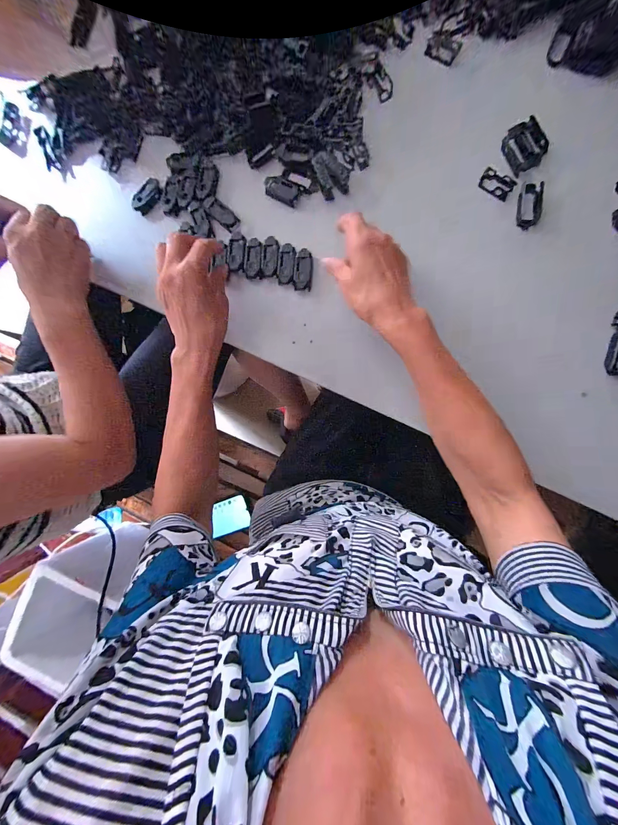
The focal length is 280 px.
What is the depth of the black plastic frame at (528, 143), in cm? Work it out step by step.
Edges: (504, 158), (545, 134)
Actual size ≈ 5.7 cm
Apparent size = √((545 − 504)² + (158 − 134)²) = 48 px
Depth = focal length × actual size ÷ apparent size = 280 × 5.7 ÷ 48 = 33.2 cm
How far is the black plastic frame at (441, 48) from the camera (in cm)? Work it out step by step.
Edges: (427, 41), (457, 56)
Actual size ≈ 4.0 cm
Apparent size = √((457 − 427)² + (56 − 41)²) = 34 px
Depth = focal length × actual size ÷ apparent size = 280 × 4.0 ÷ 34 = 32.9 cm
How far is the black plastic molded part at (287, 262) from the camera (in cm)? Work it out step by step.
Edges: (288, 243), (284, 285)
Actual size ≈ 5.4 cm
Apparent size = √((288 − 284)² + (285 − 243)²) = 42 px
Depth = focal length × actual size ÷ apparent size = 280 × 5.4 ÷ 42 = 36.0 cm
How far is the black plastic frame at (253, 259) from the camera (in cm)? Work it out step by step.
Edges: (254, 238), (252, 279)
Actual size ≈ 5.4 cm
Apparent size = √((254 − 252)² + (279 − 238)²) = 41 px
Depth = focal length × actual size ÷ apparent size = 280 × 5.4 ÷ 41 = 36.9 cm
